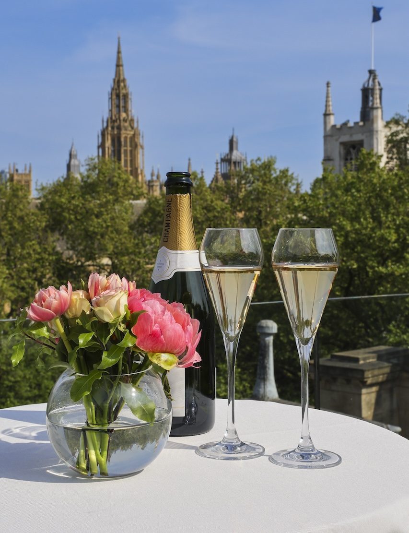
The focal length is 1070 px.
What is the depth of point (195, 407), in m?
1.27
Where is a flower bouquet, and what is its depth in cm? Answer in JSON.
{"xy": [107, 367], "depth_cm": 103.9}
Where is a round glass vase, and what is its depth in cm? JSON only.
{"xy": [110, 423], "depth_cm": 104.5}
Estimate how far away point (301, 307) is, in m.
1.13
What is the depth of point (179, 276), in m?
1.34
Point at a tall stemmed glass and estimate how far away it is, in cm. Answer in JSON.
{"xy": [305, 313], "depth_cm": 113.2}
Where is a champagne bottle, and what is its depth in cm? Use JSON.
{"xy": [196, 302], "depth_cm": 135.4}
